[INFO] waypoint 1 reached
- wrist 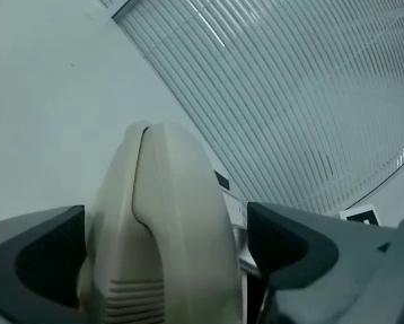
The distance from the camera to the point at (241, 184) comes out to sixty-two centimetres.
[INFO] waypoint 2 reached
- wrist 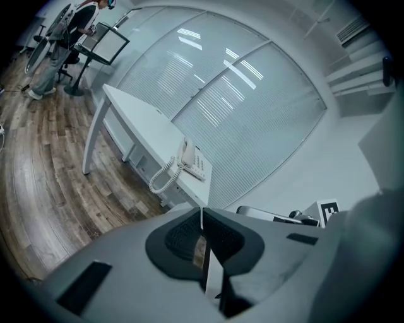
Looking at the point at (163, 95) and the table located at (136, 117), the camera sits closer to the table located at (136, 117).
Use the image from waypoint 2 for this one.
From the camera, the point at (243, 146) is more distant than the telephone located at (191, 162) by forty-eight centimetres.
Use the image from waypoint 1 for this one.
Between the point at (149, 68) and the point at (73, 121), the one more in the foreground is the point at (73, 121).
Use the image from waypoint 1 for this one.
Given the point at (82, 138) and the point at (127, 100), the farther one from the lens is the point at (127, 100).
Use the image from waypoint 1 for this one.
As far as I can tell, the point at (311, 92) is forty-six centimetres from the camera.
